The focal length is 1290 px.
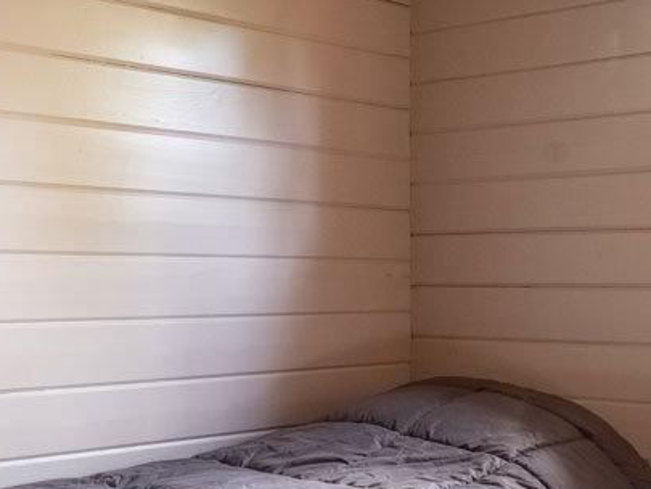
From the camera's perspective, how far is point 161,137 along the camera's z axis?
10.4 feet

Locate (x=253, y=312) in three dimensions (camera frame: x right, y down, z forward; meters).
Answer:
(-0.19, 0.18, 3.39)

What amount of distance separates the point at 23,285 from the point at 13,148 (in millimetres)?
299

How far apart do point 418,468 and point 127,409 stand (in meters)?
0.71

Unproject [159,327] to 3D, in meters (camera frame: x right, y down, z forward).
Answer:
(-0.40, 0.20, 3.14)

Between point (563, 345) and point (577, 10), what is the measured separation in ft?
2.96

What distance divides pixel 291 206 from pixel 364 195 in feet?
1.02

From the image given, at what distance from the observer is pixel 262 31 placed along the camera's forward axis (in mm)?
3458

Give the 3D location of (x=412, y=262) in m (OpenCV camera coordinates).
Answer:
(0.26, 0.06, 3.92)

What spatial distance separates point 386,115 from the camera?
385 cm

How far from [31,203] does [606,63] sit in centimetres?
158

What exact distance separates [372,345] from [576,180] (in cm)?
75

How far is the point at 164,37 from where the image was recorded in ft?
10.5

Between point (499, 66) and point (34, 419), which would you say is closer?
point (34, 419)

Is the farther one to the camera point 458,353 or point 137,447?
point 458,353

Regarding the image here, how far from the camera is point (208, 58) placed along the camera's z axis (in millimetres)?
3298

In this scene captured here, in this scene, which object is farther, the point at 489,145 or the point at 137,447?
the point at 489,145

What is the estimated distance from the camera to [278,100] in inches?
138

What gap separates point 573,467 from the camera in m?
2.93

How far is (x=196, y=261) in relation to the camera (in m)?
3.25

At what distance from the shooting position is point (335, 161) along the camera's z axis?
367cm
